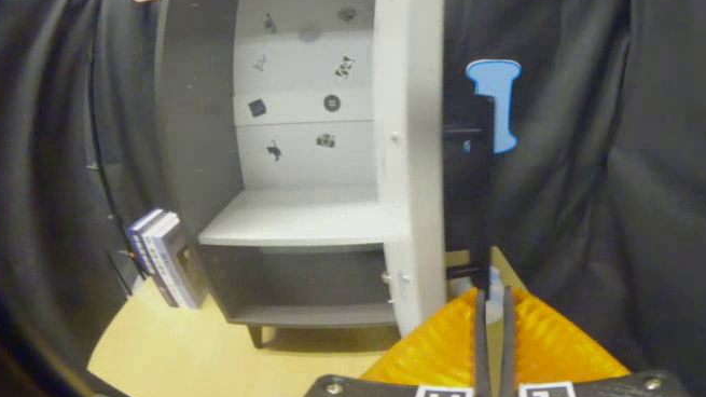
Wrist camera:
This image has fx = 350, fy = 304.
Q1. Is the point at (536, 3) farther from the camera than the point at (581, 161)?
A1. No

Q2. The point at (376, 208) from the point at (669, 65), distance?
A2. 85.2 centimetres

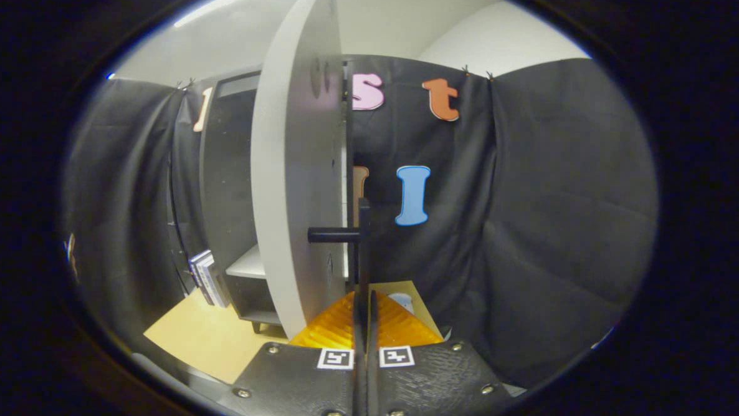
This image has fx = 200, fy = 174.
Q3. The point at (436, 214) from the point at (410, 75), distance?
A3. 81.6 centimetres

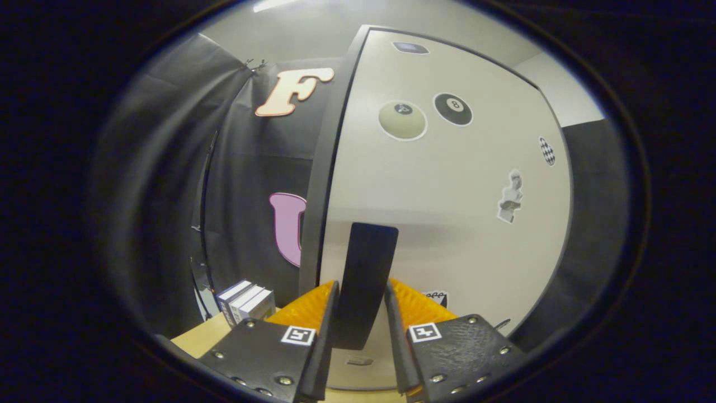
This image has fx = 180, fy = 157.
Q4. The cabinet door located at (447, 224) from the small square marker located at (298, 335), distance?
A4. 13.5 centimetres

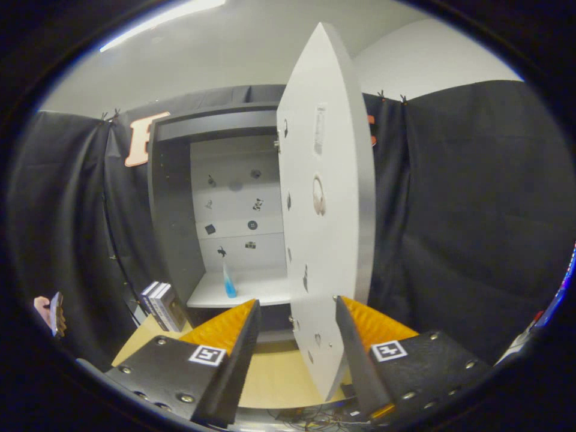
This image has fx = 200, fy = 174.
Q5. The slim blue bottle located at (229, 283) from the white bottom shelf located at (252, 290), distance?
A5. 8.4 centimetres

